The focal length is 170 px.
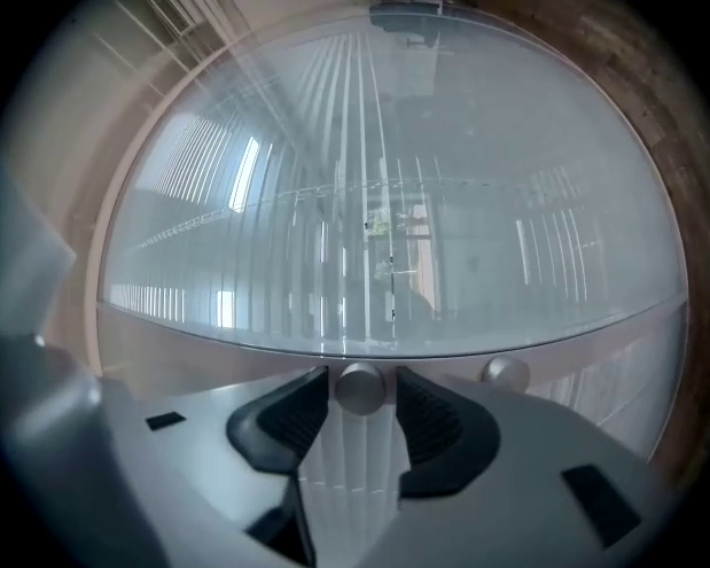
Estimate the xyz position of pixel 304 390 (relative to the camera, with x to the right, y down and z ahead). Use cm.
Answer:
(-2.4, 5.1, 7.4)

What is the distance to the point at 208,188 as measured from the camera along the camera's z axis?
0.18m

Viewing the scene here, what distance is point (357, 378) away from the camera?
0.10 m

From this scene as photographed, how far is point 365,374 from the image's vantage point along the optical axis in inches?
4.19

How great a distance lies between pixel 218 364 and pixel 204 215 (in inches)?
7.28

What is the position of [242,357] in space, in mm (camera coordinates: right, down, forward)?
(-94, 61, 125)

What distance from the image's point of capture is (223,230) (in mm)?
167

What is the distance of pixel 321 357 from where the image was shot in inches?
4.91

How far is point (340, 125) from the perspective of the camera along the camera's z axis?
16.0 cm

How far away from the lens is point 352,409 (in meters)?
0.10

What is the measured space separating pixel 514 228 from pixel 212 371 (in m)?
0.32

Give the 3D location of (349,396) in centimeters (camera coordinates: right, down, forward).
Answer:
(-0.4, 7.4, 10.3)

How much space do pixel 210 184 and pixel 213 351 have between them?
225 millimetres

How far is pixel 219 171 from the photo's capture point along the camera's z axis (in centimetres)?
18.6

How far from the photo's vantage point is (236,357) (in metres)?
0.13
